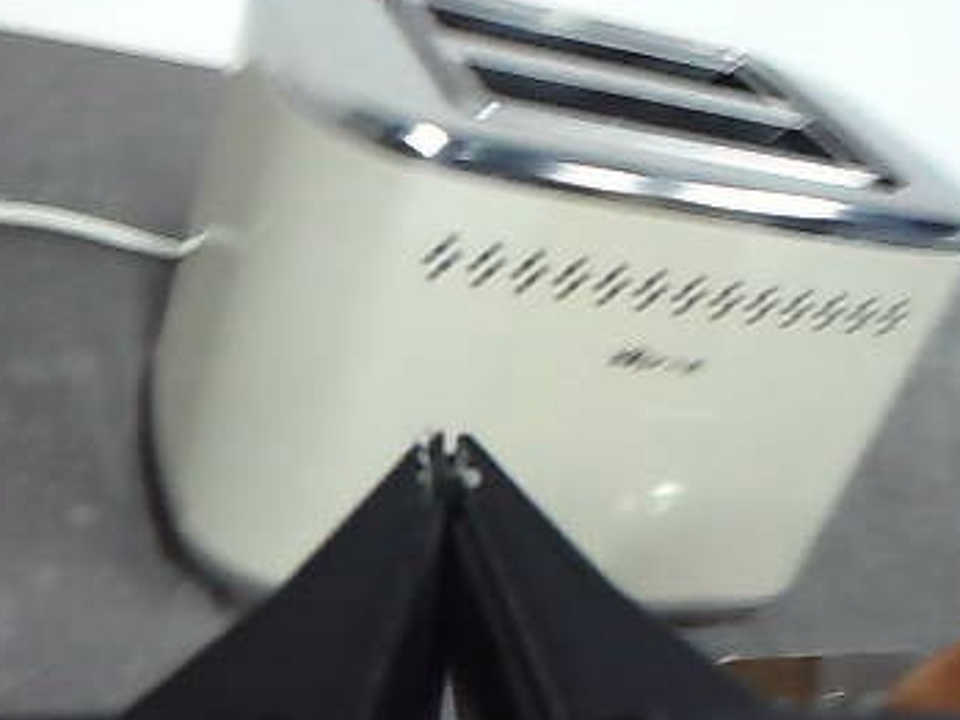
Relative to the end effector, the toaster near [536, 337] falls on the right.
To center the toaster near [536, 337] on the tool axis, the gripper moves 2.7 centimeters to the right and 8.7 centimeters down.
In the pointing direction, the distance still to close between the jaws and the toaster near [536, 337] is 21.6 centimeters.
